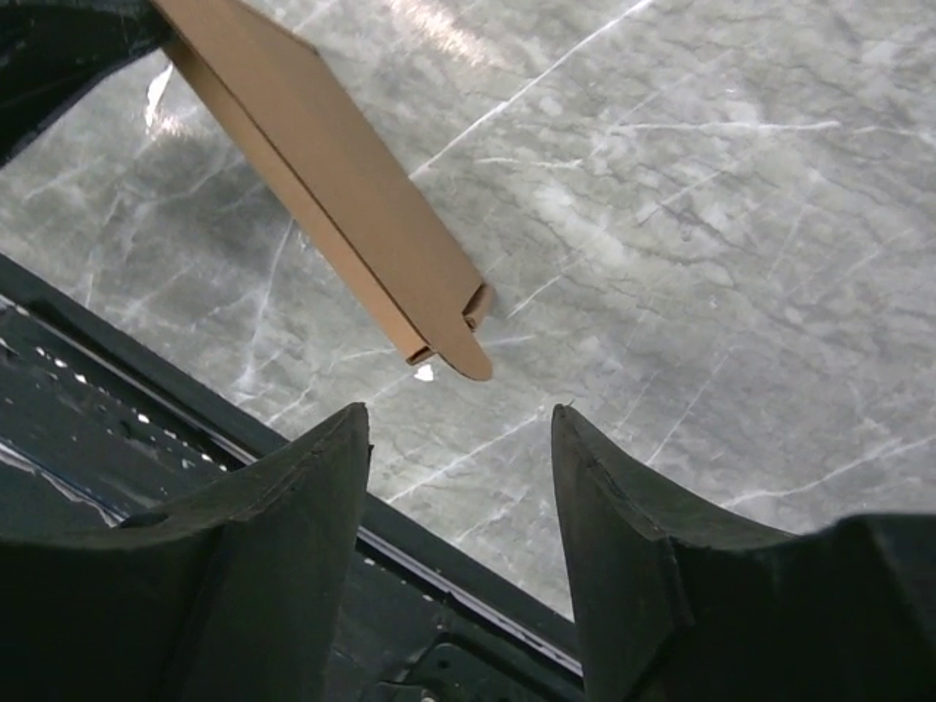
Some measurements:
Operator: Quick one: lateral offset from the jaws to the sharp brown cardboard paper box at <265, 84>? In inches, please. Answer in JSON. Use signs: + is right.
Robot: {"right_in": -2.4}
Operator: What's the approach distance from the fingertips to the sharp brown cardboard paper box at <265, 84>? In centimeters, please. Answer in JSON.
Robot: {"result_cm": 9.0}
